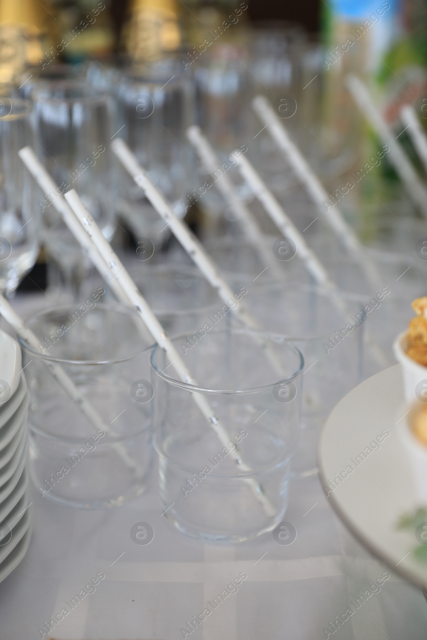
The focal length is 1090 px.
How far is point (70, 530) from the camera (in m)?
0.598
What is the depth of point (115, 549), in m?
0.584
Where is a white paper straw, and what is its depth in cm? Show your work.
Pixel: (157, 335)
Opposite edges: (68, 192), (273, 514)
Apparent size = sqrt((273 - 68)**2 + (514 - 192)**2) = 382 px
Actual size ~ 20.5 cm
Depth = focal length * actual size / apparent size = 1090 * 20.5 / 382 = 58.5 cm
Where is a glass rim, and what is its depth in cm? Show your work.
Pixel: (232, 391)
Opposite edges: (155, 372), (303, 358)
Apparent size = sqrt((303 - 155)**2 + (372 - 358)**2) = 149 px
Actual size ~ 7.8 cm
Depth = focal length * actual size / apparent size = 1090 * 7.8 / 149 = 57.1 cm
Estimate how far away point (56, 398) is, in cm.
62.6
